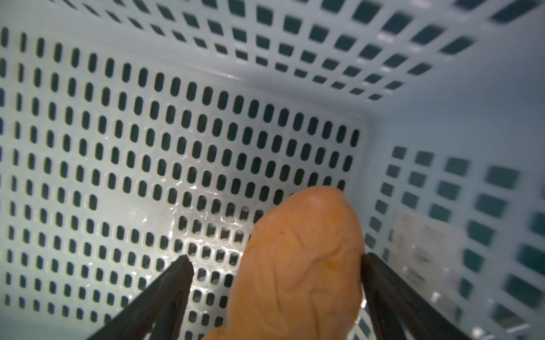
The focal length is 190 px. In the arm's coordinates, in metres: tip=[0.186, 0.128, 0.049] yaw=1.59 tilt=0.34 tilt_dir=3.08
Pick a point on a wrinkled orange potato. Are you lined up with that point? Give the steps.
Wrinkled orange potato: at (301, 265)
Spot straight below the gripper: (273, 270)
Error right in the image ≈ 0.012 m
Error up in the image ≈ 0.009 m
Image right, in the arm's axes = (cos(yaw), sin(yaw)) = (cos(1.59), sin(1.59)) = (-0.019, 1.000)
Image up, in the arm's axes = (-sin(yaw), cos(yaw)) = (-1.000, -0.019)
Move = error right × image right + error up × image up = 0.012 × (-0.019, 1.000) + 0.009 × (-1.000, -0.019) = (-0.009, 0.012) m
Target = tip + move = (0.186, 0.128) + (-0.009, 0.012) = (0.177, 0.140) m
Length of the move = √((-0.009)² + 0.012²) = 0.015 m
Lined up (within 0.02 m)? 0.015 < 0.02, so yes
